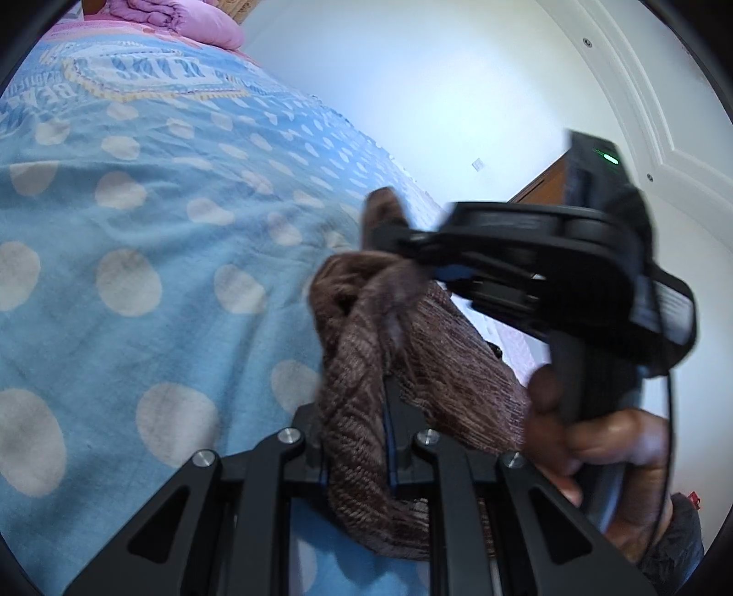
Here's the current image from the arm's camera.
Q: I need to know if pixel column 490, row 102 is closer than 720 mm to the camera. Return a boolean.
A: False
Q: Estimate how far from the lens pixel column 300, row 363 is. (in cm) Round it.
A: 13 cm
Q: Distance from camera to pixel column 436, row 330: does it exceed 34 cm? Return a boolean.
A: False
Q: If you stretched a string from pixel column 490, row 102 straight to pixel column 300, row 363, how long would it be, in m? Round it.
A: 2.45 m
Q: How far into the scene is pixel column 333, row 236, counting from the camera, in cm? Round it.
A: 23 cm
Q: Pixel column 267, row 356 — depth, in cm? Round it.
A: 12 cm
